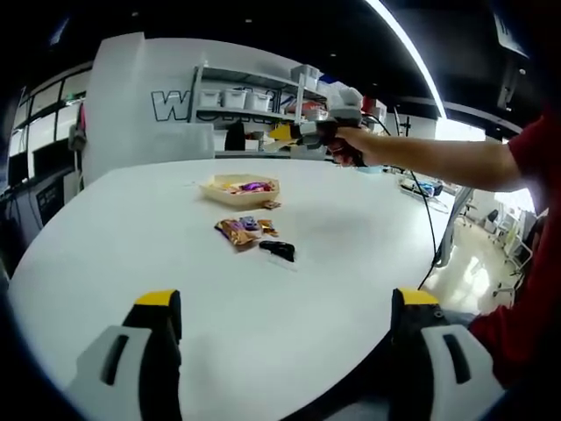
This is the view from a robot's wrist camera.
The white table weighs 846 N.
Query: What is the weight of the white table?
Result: The white table weighs 846 N.
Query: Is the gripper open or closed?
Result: It is open.
Query: What's the distance to the spot at pixel (162, 76) from the camera position, in inches? Digits only.
Result: 61.9
Query: In this image, is the gold packet at (235, 231) over 7.5 in away from the camera? Yes or no?
Result: yes
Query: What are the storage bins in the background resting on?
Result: The storage bins are on shelves by the wall.
Query: Which is the far one, the spot at pixel (259, 224) or the spot at pixel (339, 218)?
Result: spot at pixel (339, 218)
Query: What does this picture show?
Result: A gripper's view of a white table with a shallow container and some small wrapped packets on it, while a person's arm reaches in from the right holding a device.
Query: Which of these two is further from the camera: the spot at pixel (253, 155), the spot at pixel (335, 334)?
Result: spot at pixel (253, 155)
